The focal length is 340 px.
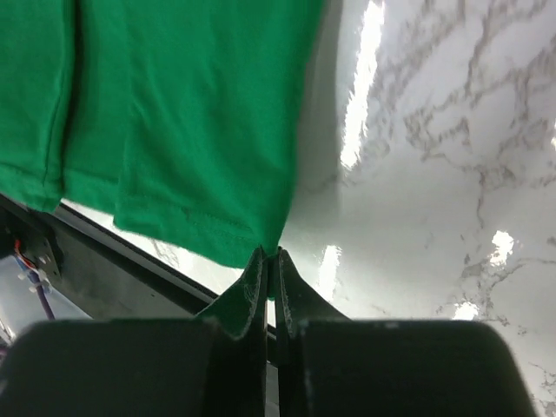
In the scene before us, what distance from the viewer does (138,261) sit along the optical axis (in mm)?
277

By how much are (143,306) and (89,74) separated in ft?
0.63

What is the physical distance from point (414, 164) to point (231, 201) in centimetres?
7.5

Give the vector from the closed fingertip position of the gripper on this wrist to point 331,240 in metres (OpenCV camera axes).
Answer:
(0.027, -0.007, 0.006)

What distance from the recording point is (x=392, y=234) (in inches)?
5.40

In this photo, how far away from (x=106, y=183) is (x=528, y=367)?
0.22 m

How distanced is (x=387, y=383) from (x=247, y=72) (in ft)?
0.40

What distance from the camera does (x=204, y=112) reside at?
0.14 metres

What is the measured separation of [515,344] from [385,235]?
6.3 centimetres

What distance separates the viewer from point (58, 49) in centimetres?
19.3

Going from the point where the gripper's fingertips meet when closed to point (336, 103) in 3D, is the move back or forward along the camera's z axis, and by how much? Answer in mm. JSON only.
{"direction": "back", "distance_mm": 22}

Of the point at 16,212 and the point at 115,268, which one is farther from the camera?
the point at 16,212

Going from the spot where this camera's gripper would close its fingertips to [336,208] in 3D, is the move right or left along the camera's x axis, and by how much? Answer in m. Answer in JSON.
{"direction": "right", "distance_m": 0.028}

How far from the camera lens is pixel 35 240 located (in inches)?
14.31

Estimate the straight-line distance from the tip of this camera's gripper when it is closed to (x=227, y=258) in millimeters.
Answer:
27

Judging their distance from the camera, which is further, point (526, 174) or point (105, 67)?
point (105, 67)

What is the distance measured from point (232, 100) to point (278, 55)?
0.087 ft

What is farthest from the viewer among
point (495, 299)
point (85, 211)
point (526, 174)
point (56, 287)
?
point (56, 287)

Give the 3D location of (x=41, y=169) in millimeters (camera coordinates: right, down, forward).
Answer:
(-150, -25, 215)

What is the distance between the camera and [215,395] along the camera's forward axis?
0.122 ft

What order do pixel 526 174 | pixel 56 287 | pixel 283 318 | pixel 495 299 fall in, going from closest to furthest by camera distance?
pixel 283 318
pixel 526 174
pixel 495 299
pixel 56 287

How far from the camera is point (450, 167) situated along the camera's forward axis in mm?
114

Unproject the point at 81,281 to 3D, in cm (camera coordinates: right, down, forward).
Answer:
(-20.5, 7.5, 35.3)

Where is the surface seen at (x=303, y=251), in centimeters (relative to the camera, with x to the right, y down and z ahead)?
(1.3, 2.1, 16.8)

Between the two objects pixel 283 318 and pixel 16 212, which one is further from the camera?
pixel 16 212

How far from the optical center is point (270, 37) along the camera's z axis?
0.12m

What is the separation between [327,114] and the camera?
0.13 metres
